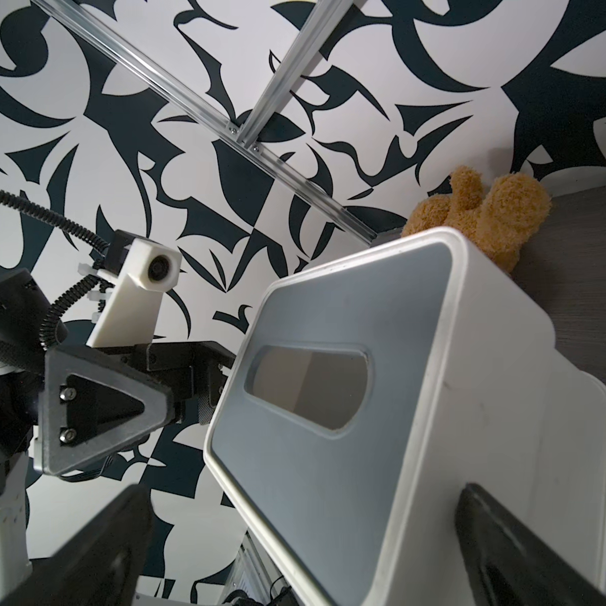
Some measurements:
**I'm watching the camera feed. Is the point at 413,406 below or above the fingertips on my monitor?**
above

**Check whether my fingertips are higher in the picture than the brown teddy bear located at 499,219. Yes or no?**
no

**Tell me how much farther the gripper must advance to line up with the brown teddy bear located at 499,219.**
34.7 cm

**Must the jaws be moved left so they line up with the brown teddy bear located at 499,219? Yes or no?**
no

